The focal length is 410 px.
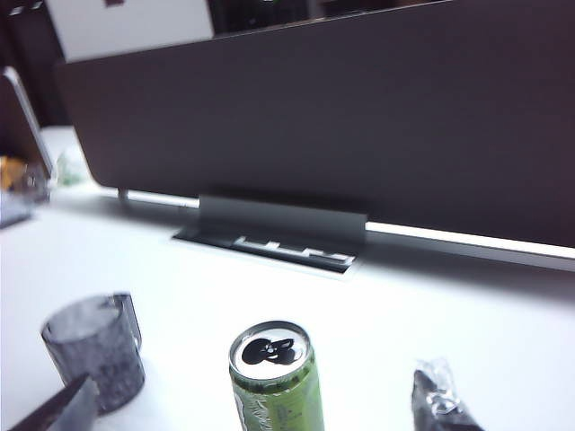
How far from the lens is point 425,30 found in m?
0.51

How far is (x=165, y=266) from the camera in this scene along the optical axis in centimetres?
68.5

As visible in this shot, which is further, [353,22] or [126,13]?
[126,13]

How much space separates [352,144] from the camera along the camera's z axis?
0.63 metres

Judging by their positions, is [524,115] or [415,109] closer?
[524,115]

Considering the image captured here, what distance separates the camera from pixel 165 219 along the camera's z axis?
0.87m

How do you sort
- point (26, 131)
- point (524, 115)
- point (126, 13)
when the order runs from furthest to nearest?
point (126, 13) > point (26, 131) > point (524, 115)

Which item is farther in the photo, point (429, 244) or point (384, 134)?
point (429, 244)

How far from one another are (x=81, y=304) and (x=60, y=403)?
1.329ft

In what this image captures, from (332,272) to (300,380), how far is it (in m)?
0.35

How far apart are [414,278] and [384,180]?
155 mm

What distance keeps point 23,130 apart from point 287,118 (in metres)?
0.87

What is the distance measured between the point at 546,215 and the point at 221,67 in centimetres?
53.9

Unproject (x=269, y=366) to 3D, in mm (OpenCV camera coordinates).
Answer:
(-14, 94, 252)

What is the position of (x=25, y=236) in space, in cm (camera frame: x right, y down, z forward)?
(-57.5, 4.8, 88.4)

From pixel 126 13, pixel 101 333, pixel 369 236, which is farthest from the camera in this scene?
pixel 126 13

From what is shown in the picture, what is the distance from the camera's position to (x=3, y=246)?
0.85m

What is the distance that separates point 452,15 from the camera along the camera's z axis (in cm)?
49.3

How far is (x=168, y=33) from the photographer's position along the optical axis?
266.2 centimetres

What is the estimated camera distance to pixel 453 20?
0.49 metres

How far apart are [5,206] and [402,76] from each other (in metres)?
0.95

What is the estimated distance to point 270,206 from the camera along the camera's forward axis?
2.400 feet

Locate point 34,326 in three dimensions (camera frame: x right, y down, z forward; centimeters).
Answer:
(-35.9, 15.6, 57.0)
